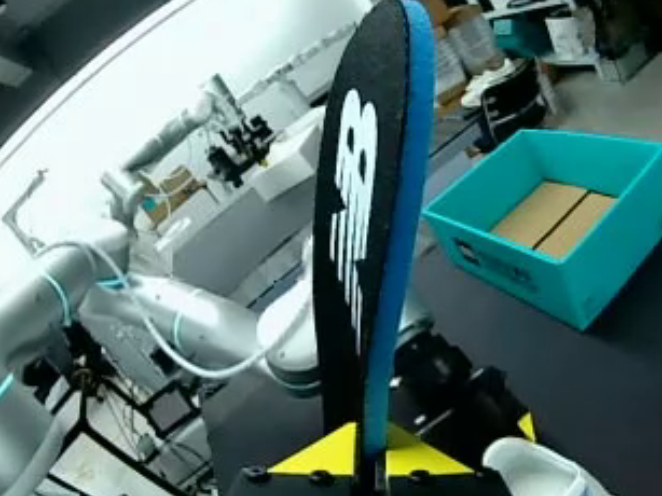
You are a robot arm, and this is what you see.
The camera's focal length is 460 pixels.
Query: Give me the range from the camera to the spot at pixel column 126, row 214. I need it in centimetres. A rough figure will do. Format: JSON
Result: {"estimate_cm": 150}
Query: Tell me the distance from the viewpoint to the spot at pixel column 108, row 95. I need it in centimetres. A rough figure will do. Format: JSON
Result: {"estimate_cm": 412}
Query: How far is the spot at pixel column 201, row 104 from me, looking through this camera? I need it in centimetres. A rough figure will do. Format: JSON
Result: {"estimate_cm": 160}
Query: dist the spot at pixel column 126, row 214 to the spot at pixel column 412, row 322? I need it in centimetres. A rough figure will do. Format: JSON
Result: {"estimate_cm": 129}
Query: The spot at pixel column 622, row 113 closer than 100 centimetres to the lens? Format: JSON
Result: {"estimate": false}
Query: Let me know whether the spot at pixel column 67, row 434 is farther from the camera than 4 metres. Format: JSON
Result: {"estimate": false}
